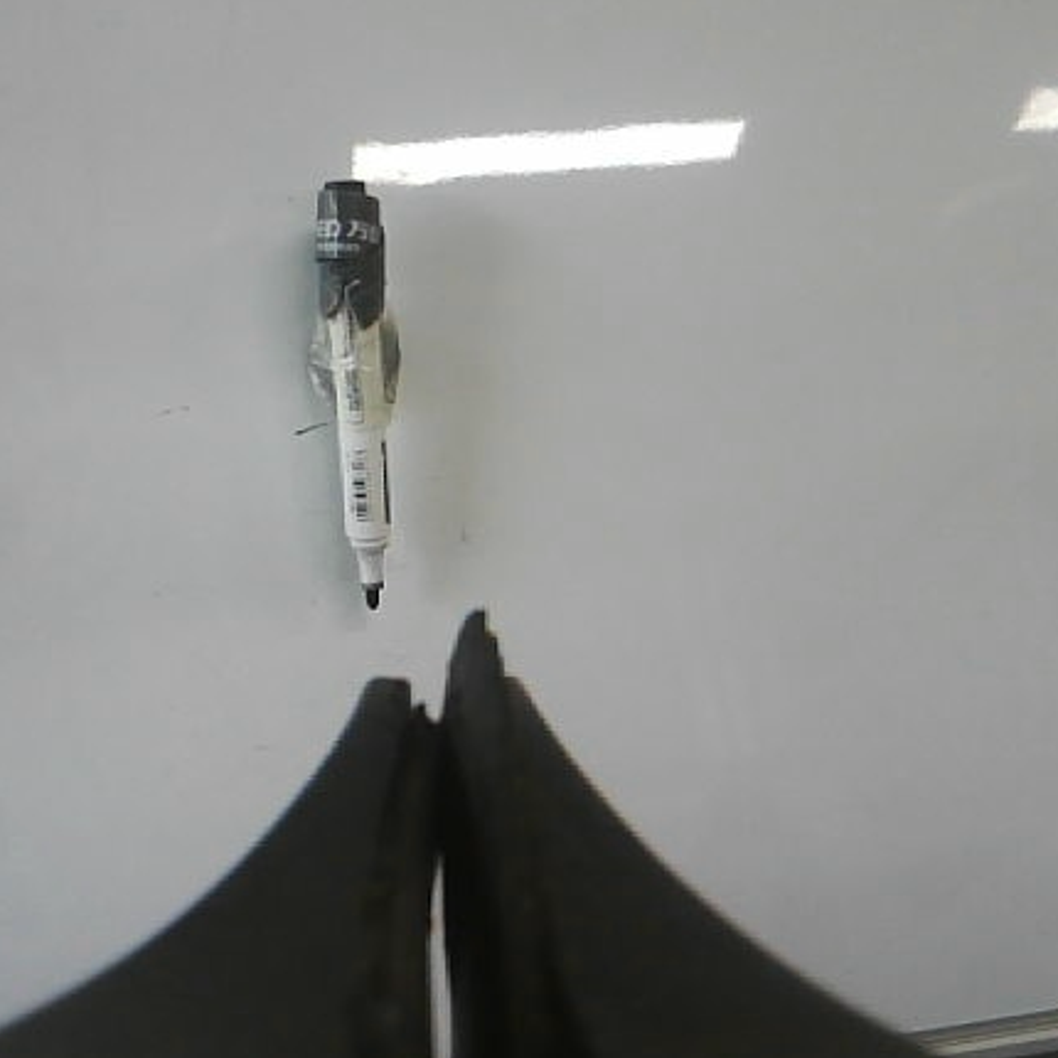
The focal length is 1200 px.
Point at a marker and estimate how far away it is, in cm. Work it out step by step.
Position in the image: (355, 357)
Edge pixels: (354, 180), (354, 547)
Size in the image = 547 - 180 = 367 px
Physical size ≈ 11.5 cm
Depth = focal length · physical size / size in the image = 1200 · 11.5 / 367 = 37.6 cm
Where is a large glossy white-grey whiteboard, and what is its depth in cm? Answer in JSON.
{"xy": [815, 449], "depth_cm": 42.4}
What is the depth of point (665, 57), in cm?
39.1
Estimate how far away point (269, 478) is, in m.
0.401
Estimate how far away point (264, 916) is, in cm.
7.6
